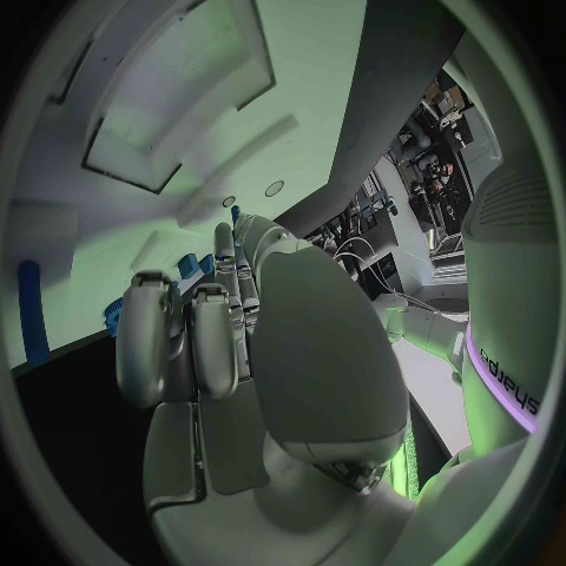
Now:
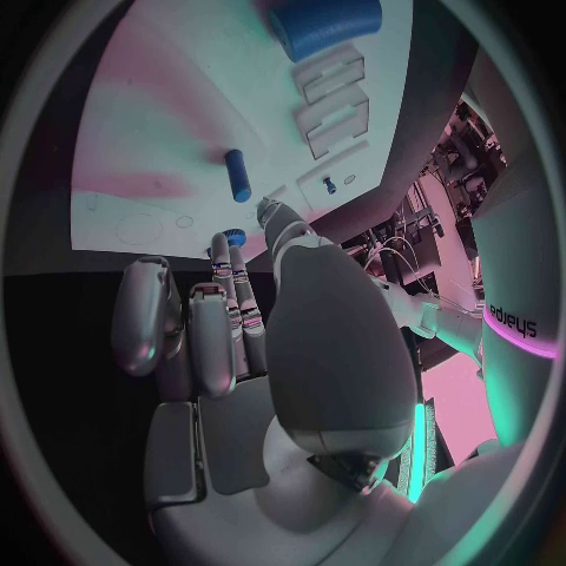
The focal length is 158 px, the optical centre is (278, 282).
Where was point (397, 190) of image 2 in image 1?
[351, 184]
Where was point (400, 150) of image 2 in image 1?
[358, 131]
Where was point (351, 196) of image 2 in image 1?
[288, 204]
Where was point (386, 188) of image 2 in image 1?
[338, 183]
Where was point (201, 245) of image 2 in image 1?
[96, 322]
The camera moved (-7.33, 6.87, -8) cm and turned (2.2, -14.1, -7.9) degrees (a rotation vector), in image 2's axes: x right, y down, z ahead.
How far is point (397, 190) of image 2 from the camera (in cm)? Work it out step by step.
In image 1: (351, 184)
Lens distortion: too large to triangulate
Estimated depth ≈ 35.0 cm
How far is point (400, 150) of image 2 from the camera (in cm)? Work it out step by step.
In image 1: (358, 131)
Lens distortion: too large to triangulate
Estimated depth ≈ 19.2 cm
